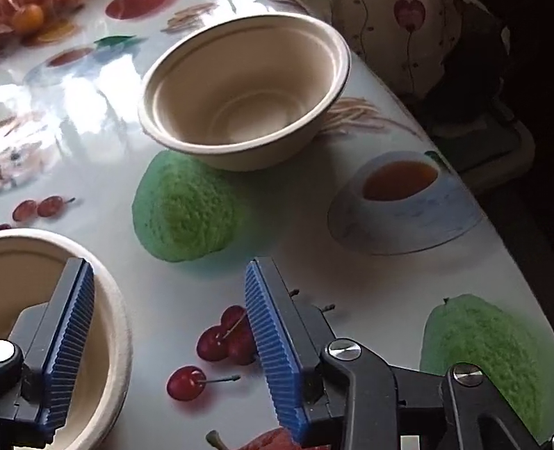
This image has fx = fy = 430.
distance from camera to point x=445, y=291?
205 mm
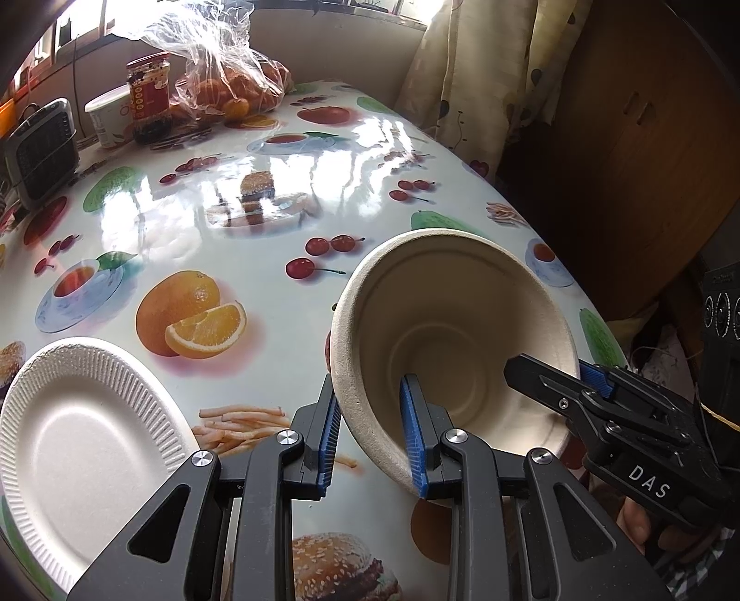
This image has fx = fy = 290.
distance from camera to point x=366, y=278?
115 mm
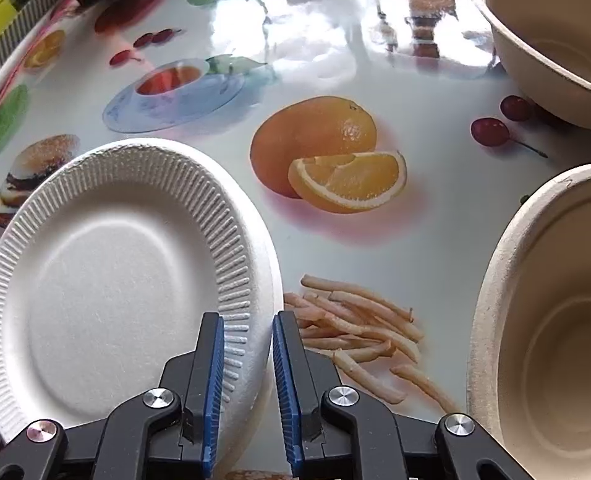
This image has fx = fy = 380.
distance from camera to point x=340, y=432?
76 mm
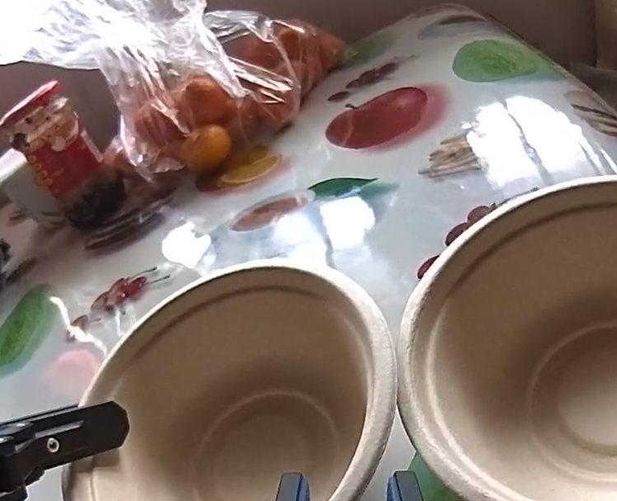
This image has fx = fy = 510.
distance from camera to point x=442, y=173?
288 mm
